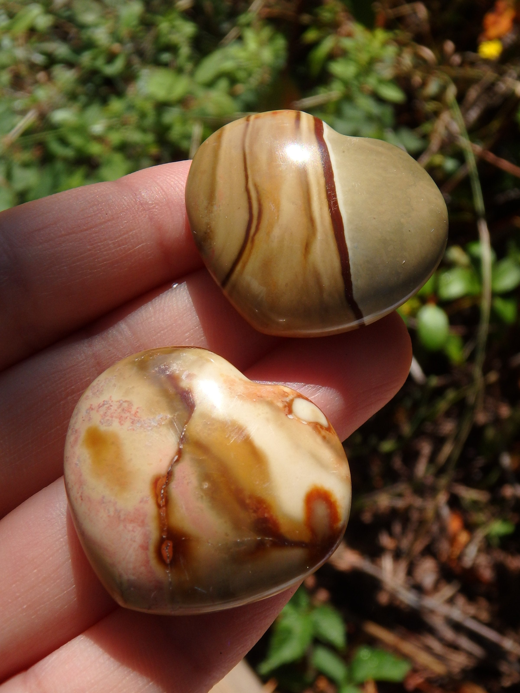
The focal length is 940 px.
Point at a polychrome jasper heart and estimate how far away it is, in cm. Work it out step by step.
Position in the image: (202, 482)
Endpoints: (66, 439), (343, 528)
Apparent size = sqrt((343 - 66)**2 + (528 - 439)**2) = 291 px
Actual size ~ 3.5 cm
Distance = focal length * actual size / apparent size = 940 * 3.5 / 291 = 11.3 cm
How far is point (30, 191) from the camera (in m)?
0.160
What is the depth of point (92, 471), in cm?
11.4
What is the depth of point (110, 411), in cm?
11.5
